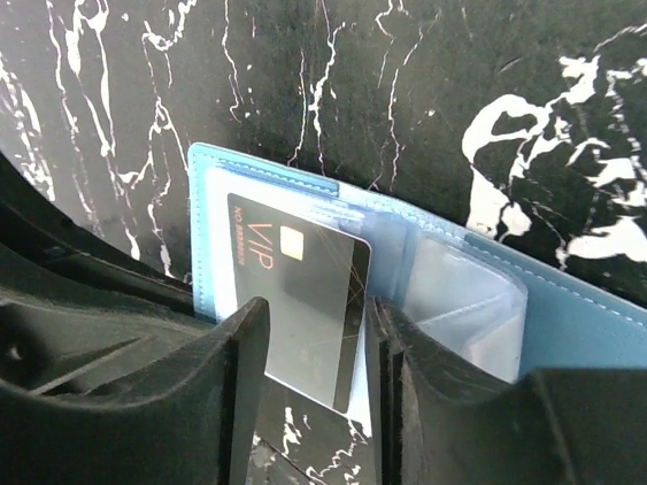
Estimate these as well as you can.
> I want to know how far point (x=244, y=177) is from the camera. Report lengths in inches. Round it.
~6 inches
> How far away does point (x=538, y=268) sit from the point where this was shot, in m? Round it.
~0.11 metres
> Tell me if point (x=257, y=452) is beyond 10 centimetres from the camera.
yes
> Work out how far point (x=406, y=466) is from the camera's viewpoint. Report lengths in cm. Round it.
~9 centimetres
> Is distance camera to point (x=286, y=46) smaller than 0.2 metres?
yes
